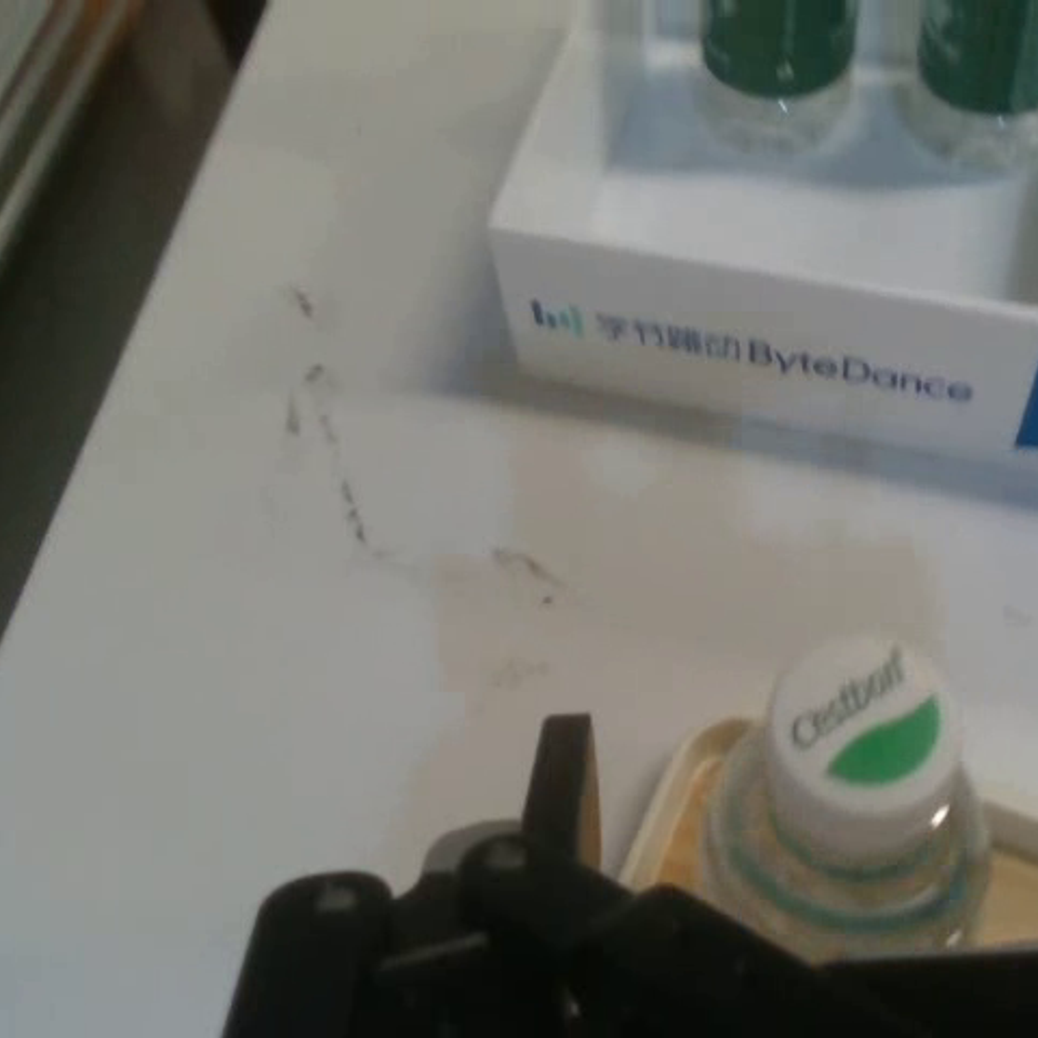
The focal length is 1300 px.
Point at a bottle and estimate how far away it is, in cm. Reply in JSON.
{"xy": [779, 55], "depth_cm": 49.2}
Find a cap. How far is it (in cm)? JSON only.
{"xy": [861, 734], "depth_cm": 21.1}
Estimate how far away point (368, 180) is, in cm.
55.5
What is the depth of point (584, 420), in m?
0.484
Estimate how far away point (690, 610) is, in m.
0.441
